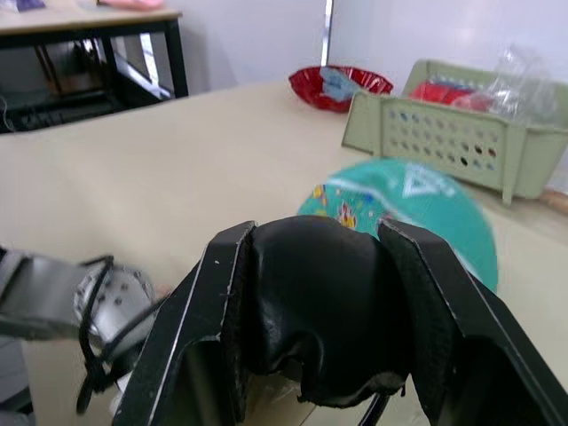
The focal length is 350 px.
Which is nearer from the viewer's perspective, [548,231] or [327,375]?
[327,375]

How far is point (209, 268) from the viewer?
2.67 inches

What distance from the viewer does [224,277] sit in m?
0.065

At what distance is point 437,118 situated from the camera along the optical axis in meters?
0.494

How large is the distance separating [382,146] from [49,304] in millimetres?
489

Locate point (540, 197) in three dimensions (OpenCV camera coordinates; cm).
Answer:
(36.6, -1.7, 47.8)

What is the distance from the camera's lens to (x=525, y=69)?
492 mm

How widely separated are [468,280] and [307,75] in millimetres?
823

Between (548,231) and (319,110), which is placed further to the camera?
(319,110)

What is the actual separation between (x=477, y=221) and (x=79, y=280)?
307mm

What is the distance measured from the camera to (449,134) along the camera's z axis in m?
0.492

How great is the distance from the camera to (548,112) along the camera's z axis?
46.1 cm

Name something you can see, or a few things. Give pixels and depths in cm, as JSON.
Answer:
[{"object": "ball", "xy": [404, 209], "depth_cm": 25.3}, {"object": "black T-handle", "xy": [319, 311], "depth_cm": 6.8}]

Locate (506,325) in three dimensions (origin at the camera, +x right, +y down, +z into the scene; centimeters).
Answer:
(3.9, 2.0, 5.8)

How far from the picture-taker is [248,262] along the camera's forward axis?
3.05 inches

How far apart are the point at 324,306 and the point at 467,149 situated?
19.76 inches

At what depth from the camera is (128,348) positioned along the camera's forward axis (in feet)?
0.766

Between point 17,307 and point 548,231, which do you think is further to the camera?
point 548,231
